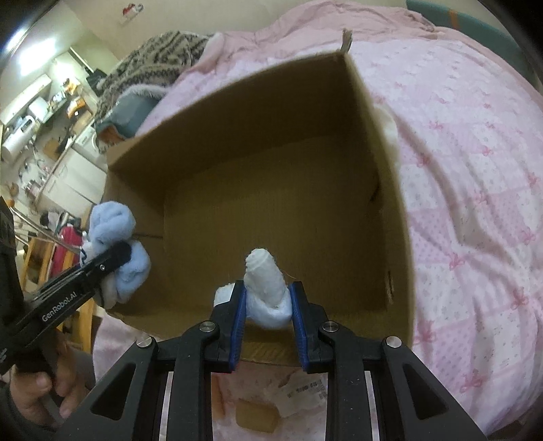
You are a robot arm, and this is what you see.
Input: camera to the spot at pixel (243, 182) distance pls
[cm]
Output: 22.9
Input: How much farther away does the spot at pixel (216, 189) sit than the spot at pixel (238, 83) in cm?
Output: 12.5
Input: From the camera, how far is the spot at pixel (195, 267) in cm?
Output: 24.5
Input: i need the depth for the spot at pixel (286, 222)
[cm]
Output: 20.4
